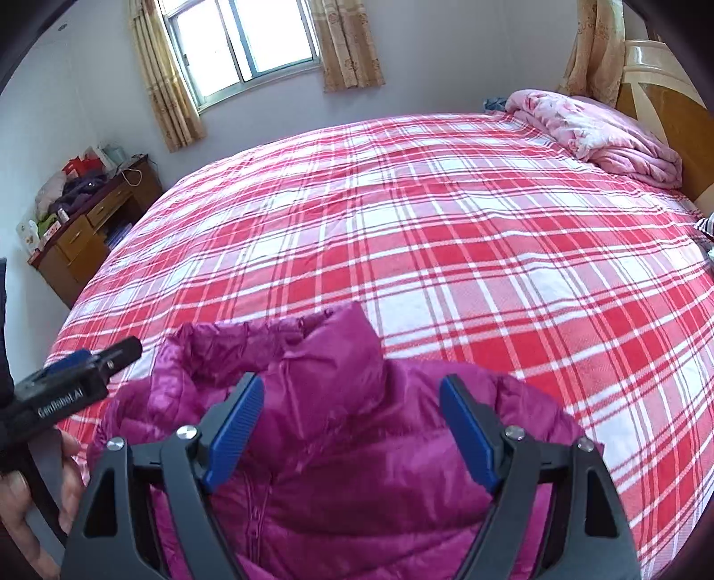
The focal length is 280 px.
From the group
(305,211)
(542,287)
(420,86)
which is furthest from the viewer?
(420,86)

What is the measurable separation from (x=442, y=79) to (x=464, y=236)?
5.428ft

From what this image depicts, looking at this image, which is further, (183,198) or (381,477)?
(183,198)

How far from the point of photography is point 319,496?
13.3cm

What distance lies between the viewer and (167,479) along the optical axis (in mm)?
51

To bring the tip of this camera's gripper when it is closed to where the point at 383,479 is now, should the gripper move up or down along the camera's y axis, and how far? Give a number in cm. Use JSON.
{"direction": "down", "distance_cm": 5.9}

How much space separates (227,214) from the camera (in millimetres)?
479

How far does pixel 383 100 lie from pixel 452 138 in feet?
3.857

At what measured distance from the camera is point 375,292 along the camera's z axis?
0.848 ft

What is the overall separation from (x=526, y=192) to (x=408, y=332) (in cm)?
31.7

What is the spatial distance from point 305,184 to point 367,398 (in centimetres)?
45.2

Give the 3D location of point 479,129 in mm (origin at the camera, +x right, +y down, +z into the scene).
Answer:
(370, -496, 591)

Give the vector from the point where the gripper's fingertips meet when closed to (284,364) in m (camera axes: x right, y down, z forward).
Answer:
(-0.036, -0.004, 0.012)

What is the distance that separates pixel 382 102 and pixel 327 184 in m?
1.390

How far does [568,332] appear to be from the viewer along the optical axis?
18.1 cm

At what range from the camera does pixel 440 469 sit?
12.1cm

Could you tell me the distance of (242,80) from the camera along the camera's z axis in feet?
4.118

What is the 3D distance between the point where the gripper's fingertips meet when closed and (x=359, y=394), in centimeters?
3.0

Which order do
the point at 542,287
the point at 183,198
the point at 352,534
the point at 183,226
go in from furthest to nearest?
the point at 183,198, the point at 183,226, the point at 542,287, the point at 352,534

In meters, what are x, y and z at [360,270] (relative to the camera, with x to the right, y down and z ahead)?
(0.012, -0.036, 0.283)

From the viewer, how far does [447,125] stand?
63.8cm

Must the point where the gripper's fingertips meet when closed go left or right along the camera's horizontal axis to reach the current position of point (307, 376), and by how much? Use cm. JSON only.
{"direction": "left", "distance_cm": 2.3}

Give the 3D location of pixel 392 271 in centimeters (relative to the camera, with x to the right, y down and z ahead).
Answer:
(4.4, -3.3, 27.1)

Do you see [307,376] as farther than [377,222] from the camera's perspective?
No

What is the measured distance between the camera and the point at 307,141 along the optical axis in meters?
0.754

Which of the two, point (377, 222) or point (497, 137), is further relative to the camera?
point (497, 137)

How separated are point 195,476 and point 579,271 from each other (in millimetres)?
346
